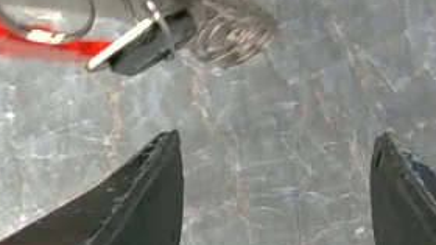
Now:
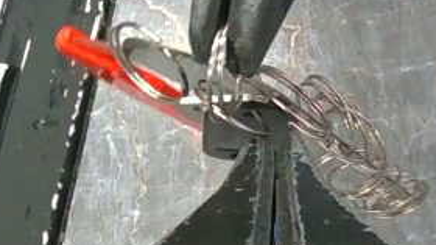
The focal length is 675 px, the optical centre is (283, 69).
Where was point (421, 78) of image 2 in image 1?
out of view
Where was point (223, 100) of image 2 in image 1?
moved
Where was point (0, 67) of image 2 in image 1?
out of view
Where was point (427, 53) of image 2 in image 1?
out of view
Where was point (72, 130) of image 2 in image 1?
out of view
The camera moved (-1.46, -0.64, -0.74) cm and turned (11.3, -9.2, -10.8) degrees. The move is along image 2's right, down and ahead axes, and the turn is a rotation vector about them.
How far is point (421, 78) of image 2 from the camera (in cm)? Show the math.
Match in image 1: out of view, so can't triangulate
Depth by eye ≈ 39.7 cm
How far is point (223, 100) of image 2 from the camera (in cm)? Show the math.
Match in image 1: it moved, so can't triangulate
Depth by eye ≈ 13.4 cm
